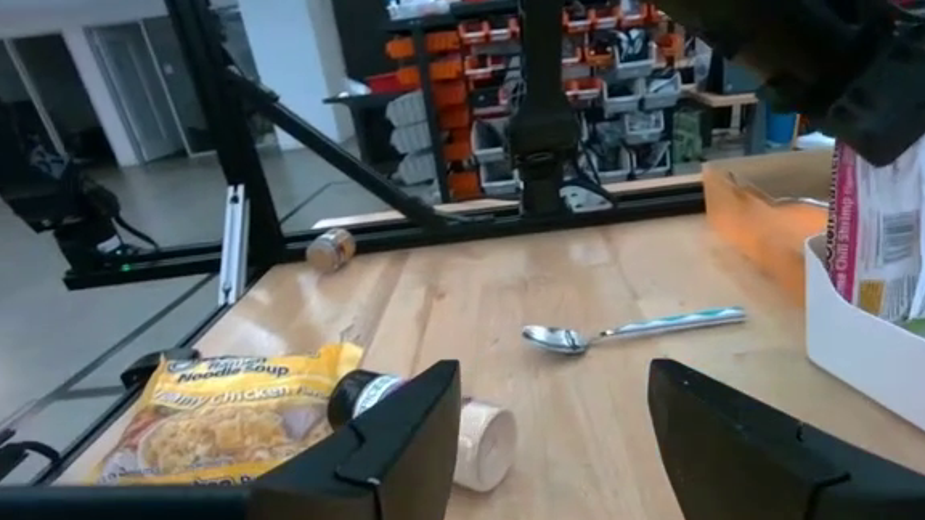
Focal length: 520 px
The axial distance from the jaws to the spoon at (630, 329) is 27.6 cm.
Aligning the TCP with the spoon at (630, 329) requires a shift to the right.
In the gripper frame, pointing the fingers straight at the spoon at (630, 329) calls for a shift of 8.9 cm to the right and 11.8 cm down.
